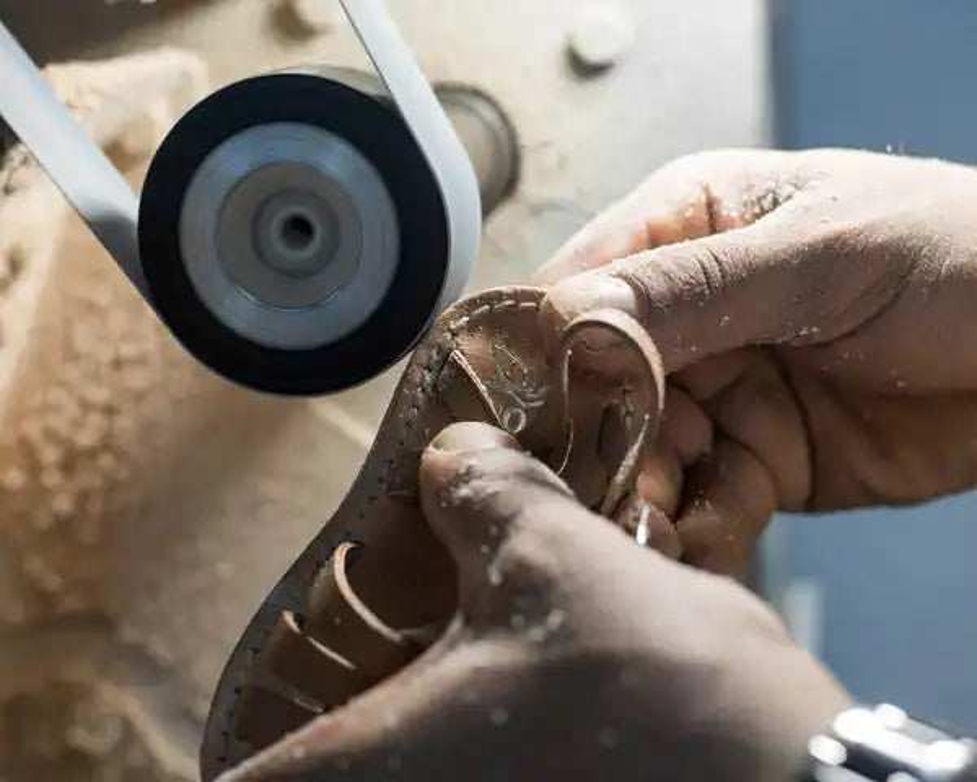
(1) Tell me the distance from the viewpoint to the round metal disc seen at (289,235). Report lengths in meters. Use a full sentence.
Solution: In camera coordinates, the round metal disc seen at (289,235) has a depth of 0.469 m.
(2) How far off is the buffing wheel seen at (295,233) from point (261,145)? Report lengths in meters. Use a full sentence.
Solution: The direct distance between point (261,145) and the buffing wheel seen at (295,233) works out to 0.021 m.
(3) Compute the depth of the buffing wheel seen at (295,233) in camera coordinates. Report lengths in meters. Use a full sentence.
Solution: The depth of the buffing wheel seen at (295,233) is 0.469 m.
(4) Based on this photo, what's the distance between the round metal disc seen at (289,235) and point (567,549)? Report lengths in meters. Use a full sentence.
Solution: From the round metal disc seen at (289,235) to point (567,549) it is 0.115 m.
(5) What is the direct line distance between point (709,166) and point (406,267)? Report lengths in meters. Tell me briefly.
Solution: The straight-line distance between point (709,166) and point (406,267) is 0.089 m.
